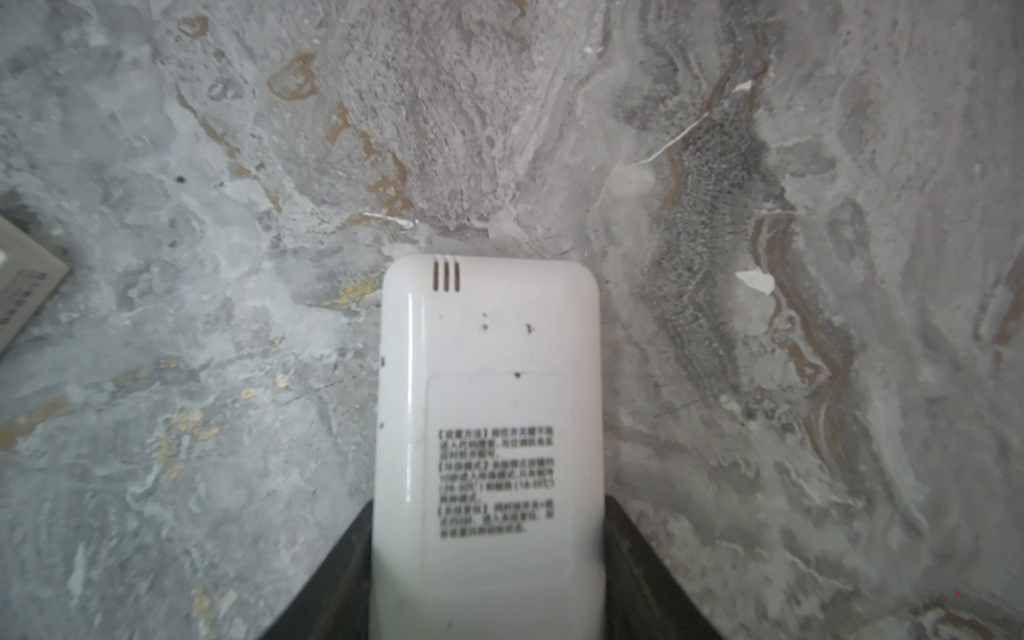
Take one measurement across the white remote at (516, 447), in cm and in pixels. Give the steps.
True span ≈ 5.2 cm
Endpoints: (376, 447), (602, 447)
Apparent span = 602 − 376 = 226 px
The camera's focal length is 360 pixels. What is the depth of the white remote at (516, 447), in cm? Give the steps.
Distance from the camera = focal length × true span / apparent span = 360 × 5.2 / 226 = 8.3 cm
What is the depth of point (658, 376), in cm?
10.9
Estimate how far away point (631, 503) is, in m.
0.10
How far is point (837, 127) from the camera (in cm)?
12.2
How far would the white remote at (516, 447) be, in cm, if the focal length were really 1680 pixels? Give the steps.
Distance from the camera = focal length × true span / apparent span = 1680 × 5.2 / 226 = 38.7 cm
